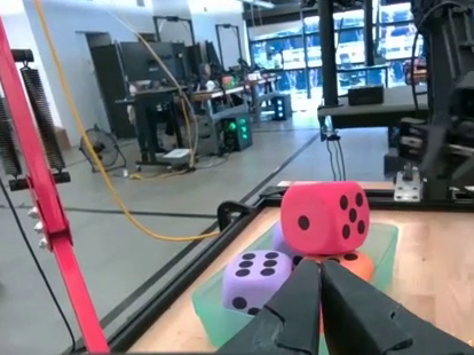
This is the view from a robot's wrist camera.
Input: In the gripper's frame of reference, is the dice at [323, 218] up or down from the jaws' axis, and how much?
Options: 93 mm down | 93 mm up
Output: 93 mm down
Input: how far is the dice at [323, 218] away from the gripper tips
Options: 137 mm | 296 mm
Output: 296 mm
